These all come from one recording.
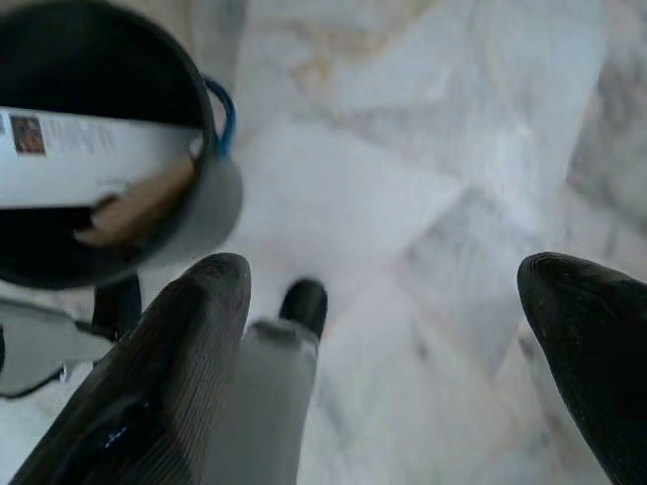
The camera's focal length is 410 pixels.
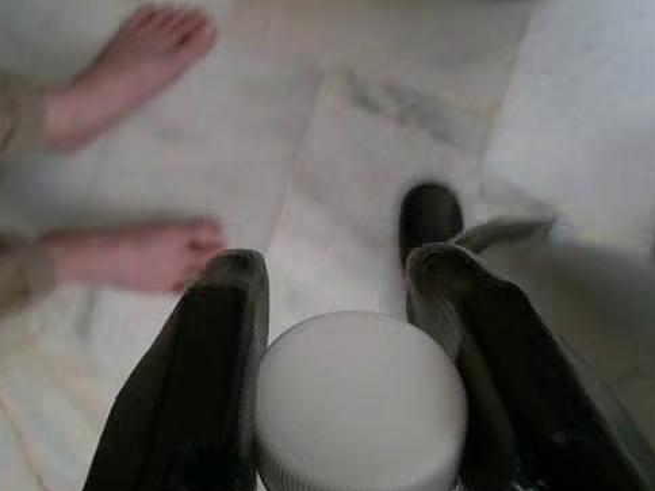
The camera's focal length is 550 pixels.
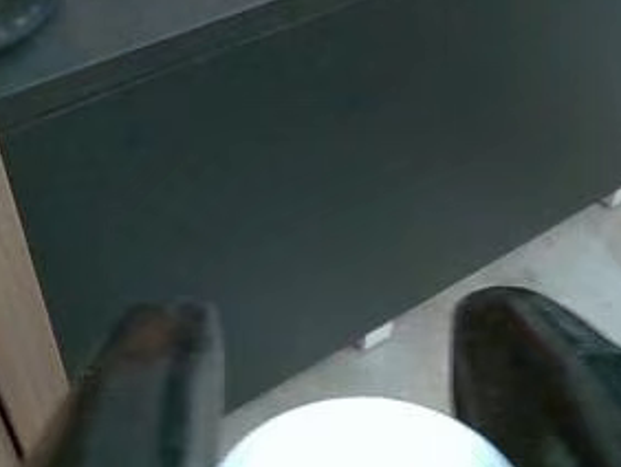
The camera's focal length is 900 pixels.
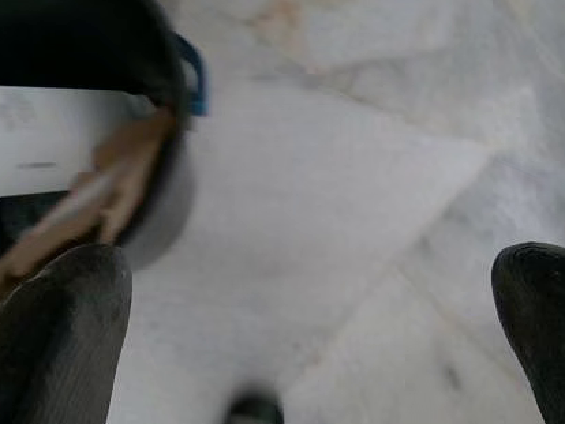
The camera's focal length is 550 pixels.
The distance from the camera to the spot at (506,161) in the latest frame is 27.5 inches.
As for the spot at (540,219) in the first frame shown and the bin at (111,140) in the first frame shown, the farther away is the spot at (540,219) in the first frame shown.
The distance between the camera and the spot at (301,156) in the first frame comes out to 26.0 inches.
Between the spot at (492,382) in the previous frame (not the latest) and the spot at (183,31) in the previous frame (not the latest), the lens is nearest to the spot at (492,382) in the previous frame (not the latest).
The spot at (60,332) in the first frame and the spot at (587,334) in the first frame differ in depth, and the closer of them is the spot at (587,334) in the first frame.
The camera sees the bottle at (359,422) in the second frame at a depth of 2.8 inches.
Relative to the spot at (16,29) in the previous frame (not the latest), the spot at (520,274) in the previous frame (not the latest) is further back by 28.0 inches.
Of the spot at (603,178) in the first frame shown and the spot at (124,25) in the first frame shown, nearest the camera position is the spot at (124,25) in the first frame shown.
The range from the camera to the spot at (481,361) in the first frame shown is 25.2 inches.
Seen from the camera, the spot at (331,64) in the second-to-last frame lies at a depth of 18.6 inches.
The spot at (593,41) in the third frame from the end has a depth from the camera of 23.1 inches.
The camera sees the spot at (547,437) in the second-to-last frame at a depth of 2.9 inches.
